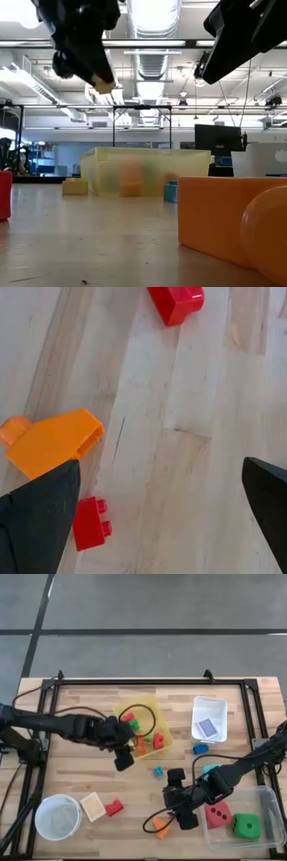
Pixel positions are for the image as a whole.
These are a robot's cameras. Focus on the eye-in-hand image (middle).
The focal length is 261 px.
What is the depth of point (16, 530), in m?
0.06
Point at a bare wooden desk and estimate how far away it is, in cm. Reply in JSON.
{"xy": [208, 407], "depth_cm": 23.7}
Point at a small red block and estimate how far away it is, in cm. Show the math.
Pixel: (89, 522)
Edges: (85, 498), (96, 546)
Span in the image = √((96 − 85)² + (546 − 498)²) = 49 px
True span ≈ 3.2 cm
Distance from the camera = focal length × true span ÷ span in the image = 261 × 3.2 ÷ 49 = 17.0 cm
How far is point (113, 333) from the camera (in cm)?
25.0
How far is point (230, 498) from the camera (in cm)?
21.7
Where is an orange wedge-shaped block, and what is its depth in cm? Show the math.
Pixel: (53, 441)
Edges: (5, 455), (94, 417)
Span in the image = √((94 − 5)² + (455 − 417)²) = 97 px
True span ≈ 6.8 cm
Distance from the camera = focal length × true span ÷ span in the image = 261 × 6.8 ÷ 97 = 18.3 cm
